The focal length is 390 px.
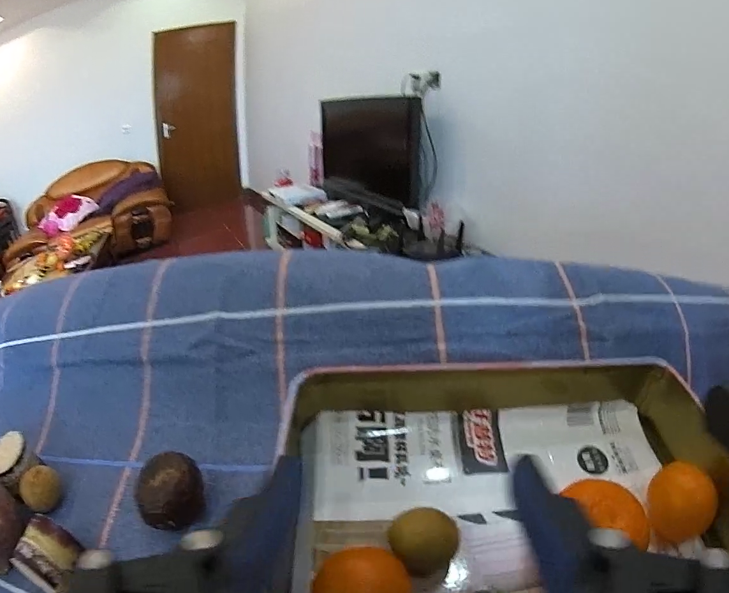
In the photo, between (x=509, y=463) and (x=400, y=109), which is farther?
(x=400, y=109)

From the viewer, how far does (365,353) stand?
0.211 m

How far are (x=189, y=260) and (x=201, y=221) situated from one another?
3588mm

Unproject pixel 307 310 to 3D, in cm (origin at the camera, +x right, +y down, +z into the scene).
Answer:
(-3.2, 0.8, 22.2)

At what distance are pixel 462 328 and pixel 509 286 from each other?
0.140 ft

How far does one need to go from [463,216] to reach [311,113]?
4.897ft

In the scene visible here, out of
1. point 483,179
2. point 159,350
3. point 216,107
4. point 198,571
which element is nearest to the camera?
point 198,571

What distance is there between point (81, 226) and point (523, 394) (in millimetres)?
3298

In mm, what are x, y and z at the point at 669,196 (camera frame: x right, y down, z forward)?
(733, -288, 729)

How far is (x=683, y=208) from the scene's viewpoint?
701 millimetres

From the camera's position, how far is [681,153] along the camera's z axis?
26.33 inches

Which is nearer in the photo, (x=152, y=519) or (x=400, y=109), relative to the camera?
(x=152, y=519)

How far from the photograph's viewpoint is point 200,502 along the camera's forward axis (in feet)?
0.480

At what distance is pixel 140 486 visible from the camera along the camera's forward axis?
143 mm

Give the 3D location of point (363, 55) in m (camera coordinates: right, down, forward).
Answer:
(-0.039, -1.241, 1.730)

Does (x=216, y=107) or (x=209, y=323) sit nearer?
(x=209, y=323)

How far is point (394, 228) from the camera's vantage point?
1.428 m

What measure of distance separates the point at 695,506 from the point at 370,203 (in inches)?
63.16

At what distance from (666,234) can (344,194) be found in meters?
1.398

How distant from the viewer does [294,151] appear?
2.692 m

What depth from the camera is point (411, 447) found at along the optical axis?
0.584 feet

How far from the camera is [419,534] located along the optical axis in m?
0.118

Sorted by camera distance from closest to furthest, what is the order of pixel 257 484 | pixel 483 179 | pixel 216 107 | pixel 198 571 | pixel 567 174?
pixel 198 571 < pixel 257 484 < pixel 567 174 < pixel 483 179 < pixel 216 107
